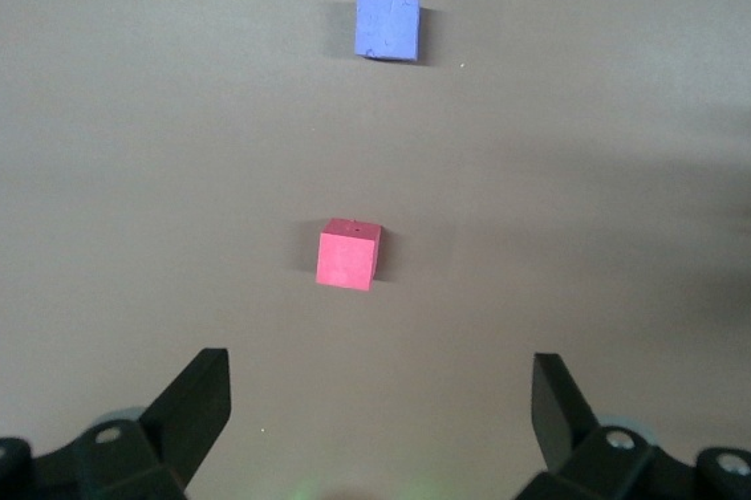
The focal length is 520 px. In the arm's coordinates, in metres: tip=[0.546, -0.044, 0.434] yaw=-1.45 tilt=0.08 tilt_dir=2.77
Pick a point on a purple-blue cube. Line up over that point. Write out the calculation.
Purple-blue cube: at (388, 28)
Going straight down, the gripper lands at: (420, 179)
Gap right in the image ≈ -0.028 m
Gap up in the image ≈ 0.162 m
Image right, in the arm's axes = (cos(yaw), sin(yaw)) = (cos(-1.45), sin(-1.45)) = (0.121, -0.993)
Image up, in the arm's axes = (-sin(yaw), cos(yaw)) = (0.993, 0.121)
Move = gap right × image right + gap up × image up = -0.028 × (0.121, -0.993) + 0.162 × (0.993, 0.121) = (0.157, 0.047) m
Goal = tip + move = (0.546, -0.044) + (0.157, 0.047) = (0.703, 0.003) m
Length of the move = √(0.157² + 0.047²) = 0.164 m
Lined up already (within 0.02 m)? 0.164 ≥ 0.02, so no
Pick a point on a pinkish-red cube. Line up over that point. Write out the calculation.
Pinkish-red cube: at (348, 255)
Going straight down, the gripper lands at: (420, 179)
Gap right in the image ≈ -0.077 m
Gap up in the image ≈ -0.073 m
Image right, in the arm's axes = (cos(yaw), sin(yaw)) = (cos(-1.45), sin(-1.45)) = (0.121, -0.993)
Image up, in the arm's axes = (-sin(yaw), cos(yaw)) = (0.993, 0.121)
Move = gap right × image right + gap up × image up = -0.077 × (0.121, -0.993) + (-0.073) × (0.993, 0.121) = (-0.082, 0.068) m
Goal = tip + move = (0.546, -0.044) + (-0.082, 0.068) = (0.464, 0.024) m
Length of the move = √((-0.082)² + 0.068²) = 0.107 m
Lined up already (within 0.02 m)? 0.107 ≥ 0.02, so no
